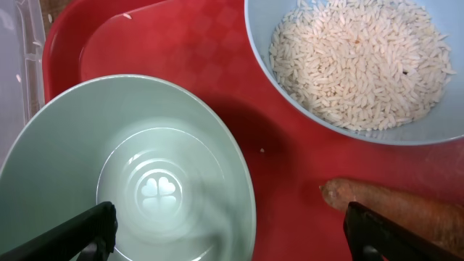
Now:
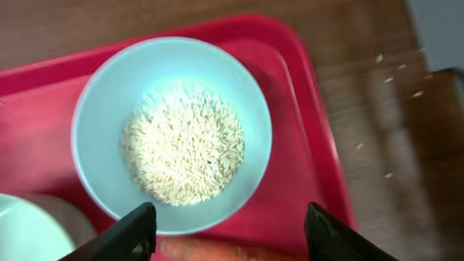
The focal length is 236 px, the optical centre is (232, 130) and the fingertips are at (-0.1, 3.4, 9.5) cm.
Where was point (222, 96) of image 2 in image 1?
out of view
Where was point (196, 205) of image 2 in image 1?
[389, 130]
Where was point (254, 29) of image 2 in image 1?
out of view
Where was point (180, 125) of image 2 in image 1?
[356, 25]
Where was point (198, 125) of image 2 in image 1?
[381, 26]
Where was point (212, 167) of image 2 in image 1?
[411, 79]
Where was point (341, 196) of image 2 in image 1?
out of view
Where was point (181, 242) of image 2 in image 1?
[361, 187]
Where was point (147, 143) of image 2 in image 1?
[309, 48]
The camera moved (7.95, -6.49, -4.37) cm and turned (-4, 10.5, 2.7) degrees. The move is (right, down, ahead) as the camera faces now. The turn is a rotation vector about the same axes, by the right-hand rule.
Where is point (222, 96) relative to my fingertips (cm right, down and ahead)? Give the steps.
In image 1: out of view, so can't triangulate
Estimated depth ~ 17.9 cm
Right of the camera = (x - centre x) * depth / focal length = (222 - 232) * 17.9 / 236 = -0.8 cm
Down from the camera = (y - centre y) * depth / focal length = (96 - 130) * 17.9 / 236 = -2.6 cm
From the fingertips = (right, down, depth) - fingertips = (-0.8, -2.6, 17.9) - (-0.1, 3.4, 9.5) = (-0.7, -6.0, 8.4) cm
If I closed now, would that point be between the fingertips? no
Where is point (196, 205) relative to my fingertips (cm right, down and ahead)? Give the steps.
In image 1: (389, 130)
Lens distortion: small
Without the rotation = (389, 130) rotated by (4, -10.5, -2.7) degrees = (333, 108)
Parallax in x = 333 - 196 = 137 px
Pixels from centre = 333 - 232 = 101 px
Depth = (focal length * move right - pixels from centre * move ahead) / parallax = (236 * 7.95 - 101 * (-4.37)) / 137 = (1876.2 - (-441.37)) / 137 = 2317.57 / 137 = 16.9 cm
Right of the camera = (x - centre x) * depth / focal length = (196 - 232) * 16.9 / 236 = -2.6 cm
Down from the camera = (y - centre y) * depth / focal length = (205 - 130) * 16.9 / 236 = 5.4 cm
From the fingertips = (right, down, depth) - fingertips = (-2.6, 5.4, 16.9) - (-0.1, 3.4, 9.5) = (-2.5, 2.0, 7.4) cm
If I closed now, would that point be between the fingertips? no
